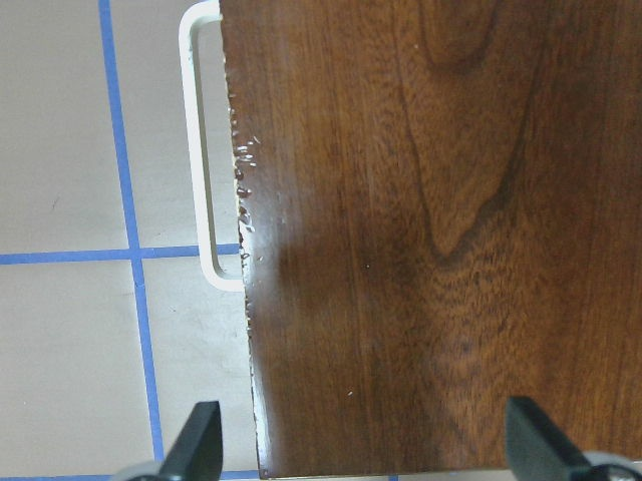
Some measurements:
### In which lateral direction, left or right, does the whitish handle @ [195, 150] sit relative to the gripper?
left

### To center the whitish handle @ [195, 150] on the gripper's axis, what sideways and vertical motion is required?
left: 3.5 in, up: 3.8 in

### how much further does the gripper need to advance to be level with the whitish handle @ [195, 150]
4.7 in

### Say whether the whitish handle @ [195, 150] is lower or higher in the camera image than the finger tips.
higher

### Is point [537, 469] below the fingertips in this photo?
yes

